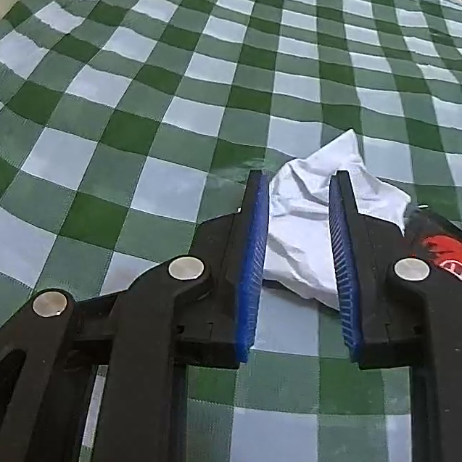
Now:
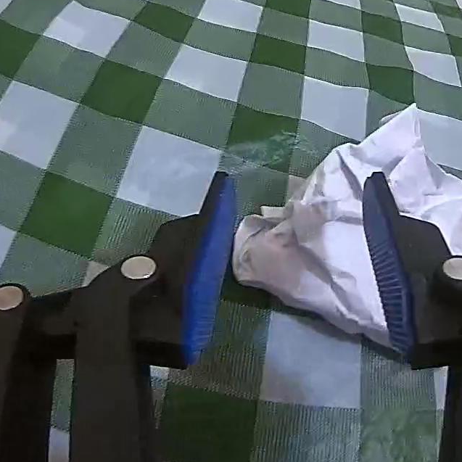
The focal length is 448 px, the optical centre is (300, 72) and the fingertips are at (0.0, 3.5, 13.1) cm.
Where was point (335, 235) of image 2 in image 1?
[288, 225]
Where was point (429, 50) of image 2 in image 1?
[377, 89]
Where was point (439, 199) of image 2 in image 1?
[378, 203]
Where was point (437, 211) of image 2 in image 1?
[380, 212]
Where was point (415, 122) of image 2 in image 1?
[353, 143]
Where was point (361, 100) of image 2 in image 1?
[315, 131]
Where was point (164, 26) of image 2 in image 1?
[158, 82]
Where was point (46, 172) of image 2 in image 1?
[77, 192]
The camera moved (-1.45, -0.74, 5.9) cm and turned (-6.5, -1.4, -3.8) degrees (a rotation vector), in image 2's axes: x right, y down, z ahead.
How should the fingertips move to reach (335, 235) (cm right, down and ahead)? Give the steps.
Same point in image 1: (288, 225)
Lens distortion: small
With the camera's turn undone = (288, 225) rotated by (6.5, 1.4, 3.8) degrees = (291, 169)
Shift in y = 169 − 235 = -66 px
Pixels from centre = 169 − 72 = 97 px
Depth = (focal length × move down − pixels from centre × move ahead) ÷ shift = (448 × (-0.74) − 97 × 5.9) ÷ (-66) = (-331.52 − 572.3) ÷ (-66) = -903.82 ÷ (-66) = 13.7 cm
Right of the camera ≈ 1.1 cm
Down from the camera ≈ 5.2 cm
Offset = (right, down, depth) − fingertips = (1.1, 5.2, 13.7) − (0.0, 3.5, 13.1) = (1.1, 1.7, 0.6) cm
Would the fingertips close on that exact spot? no
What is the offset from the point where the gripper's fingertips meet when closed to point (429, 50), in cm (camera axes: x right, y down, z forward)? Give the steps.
Same point in image 1: (377, 89)
Lens distortion: too large to triangulate
Estimated depth ≈ 27.2 cm
Right of the camera ≈ 8.1 cm
Down from the camera ≈ -1.4 cm
Offset = (right, down, depth) − fingertips = (8.1, -1.4, 27.2) − (0.0, 3.5, 13.1) = (8.1, -4.9, 14.1) cm
Would the fingertips close on that exact spot? no
